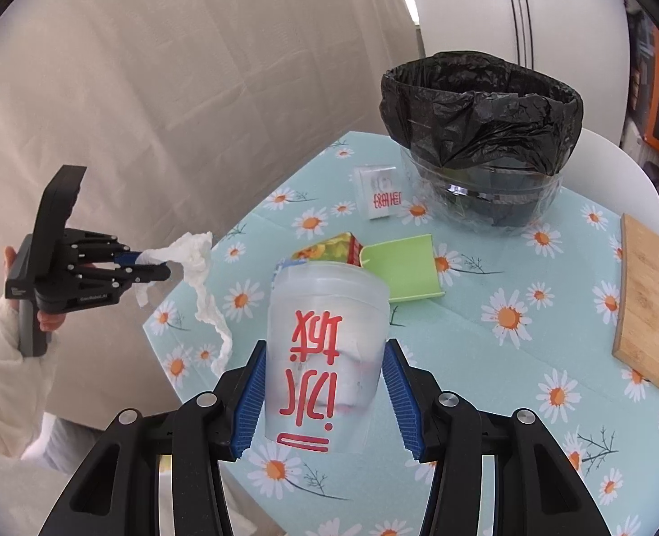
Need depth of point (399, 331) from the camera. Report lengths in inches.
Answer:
10.9
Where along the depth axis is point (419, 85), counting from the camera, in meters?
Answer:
0.324
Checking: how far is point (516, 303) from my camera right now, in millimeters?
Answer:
252
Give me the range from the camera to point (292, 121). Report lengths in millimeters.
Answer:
703
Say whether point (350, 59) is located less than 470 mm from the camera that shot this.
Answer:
No
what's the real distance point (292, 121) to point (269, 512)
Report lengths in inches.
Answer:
32.8
